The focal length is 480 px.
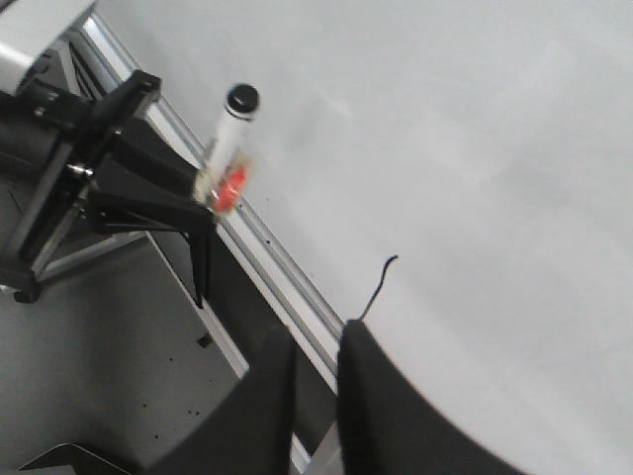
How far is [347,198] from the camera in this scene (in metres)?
0.303

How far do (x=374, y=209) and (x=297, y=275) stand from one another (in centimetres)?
14.0

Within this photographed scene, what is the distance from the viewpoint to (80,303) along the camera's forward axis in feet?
4.074

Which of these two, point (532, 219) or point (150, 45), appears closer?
point (532, 219)

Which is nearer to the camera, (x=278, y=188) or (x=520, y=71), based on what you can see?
(x=520, y=71)

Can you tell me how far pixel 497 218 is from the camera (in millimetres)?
221

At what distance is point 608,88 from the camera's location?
166mm

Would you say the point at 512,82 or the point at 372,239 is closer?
the point at 512,82

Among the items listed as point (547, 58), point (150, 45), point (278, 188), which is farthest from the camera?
point (150, 45)

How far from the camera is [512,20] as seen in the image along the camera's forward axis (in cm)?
18.4

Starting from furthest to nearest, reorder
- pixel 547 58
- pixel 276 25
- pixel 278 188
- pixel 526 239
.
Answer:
1. pixel 278 188
2. pixel 276 25
3. pixel 526 239
4. pixel 547 58

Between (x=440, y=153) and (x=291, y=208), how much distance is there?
0.158 m

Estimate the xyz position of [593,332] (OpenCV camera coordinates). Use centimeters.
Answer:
(11.5, 4.4, 20.6)

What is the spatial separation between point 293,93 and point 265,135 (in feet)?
0.182

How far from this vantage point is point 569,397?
230 millimetres

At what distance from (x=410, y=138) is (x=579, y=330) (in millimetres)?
115

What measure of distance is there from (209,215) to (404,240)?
11.1 centimetres

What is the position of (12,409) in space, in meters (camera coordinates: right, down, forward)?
(-0.676, 0.400, 1.070)

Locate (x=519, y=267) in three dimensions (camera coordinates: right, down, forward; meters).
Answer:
(0.091, 0.019, 0.222)

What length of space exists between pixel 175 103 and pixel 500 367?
1.248 ft

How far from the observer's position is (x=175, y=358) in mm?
1192

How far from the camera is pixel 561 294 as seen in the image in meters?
0.211

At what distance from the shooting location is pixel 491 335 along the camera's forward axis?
253 mm
